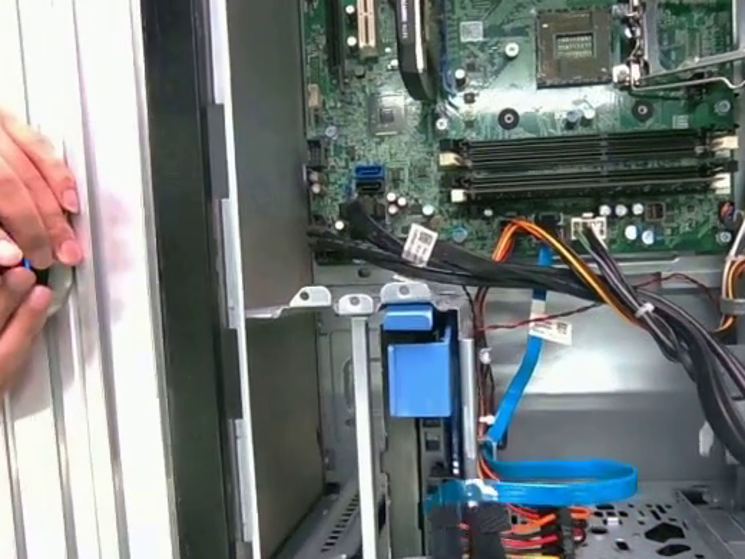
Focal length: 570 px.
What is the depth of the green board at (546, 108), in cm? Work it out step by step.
Physical span ≈ 24.7 cm
Edges: (307, 108), (737, 108)
Span in the image = 737 − 307 = 430 px
Distance from the camera = focal length × physical span ÷ span in the image = 570 × 24.7 ÷ 430 = 32.7 cm
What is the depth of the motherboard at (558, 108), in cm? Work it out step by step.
Physical span ≈ 24.7 cm
Edges: (307, 108), (737, 108)
Span in the image = 737 − 307 = 430 px
Distance from the camera = focal length × physical span ÷ span in the image = 570 × 24.7 ÷ 430 = 32.7 cm
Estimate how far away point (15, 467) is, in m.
0.40
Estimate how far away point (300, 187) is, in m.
0.32
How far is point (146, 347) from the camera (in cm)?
38.4
